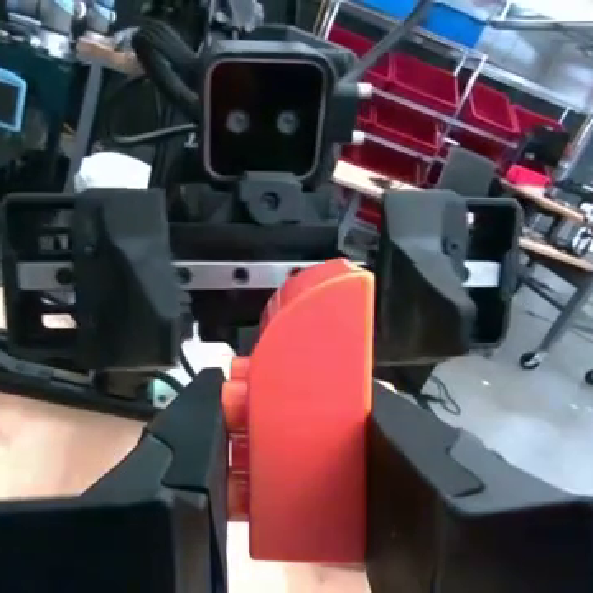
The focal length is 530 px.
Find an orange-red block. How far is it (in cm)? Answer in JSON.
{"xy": [310, 396], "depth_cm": 8.5}
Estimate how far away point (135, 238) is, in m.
0.161
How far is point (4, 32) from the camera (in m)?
2.192
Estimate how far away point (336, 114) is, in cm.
20.0
